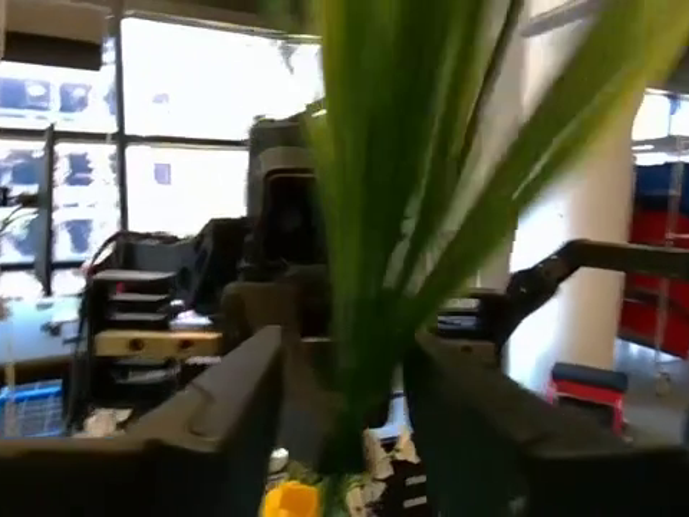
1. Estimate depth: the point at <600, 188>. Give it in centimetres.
The depth is 293.0 centimetres.
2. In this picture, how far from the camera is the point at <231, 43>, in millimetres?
It's 2863 millimetres away.
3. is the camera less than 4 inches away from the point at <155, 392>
Nope
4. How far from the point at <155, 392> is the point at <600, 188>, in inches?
Roughly 126.4 inches in a straight line.
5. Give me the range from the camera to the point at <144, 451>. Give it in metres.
Roughly 0.038 metres from the viewpoint.
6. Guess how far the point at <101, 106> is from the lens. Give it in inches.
Approximately 102.8 inches.
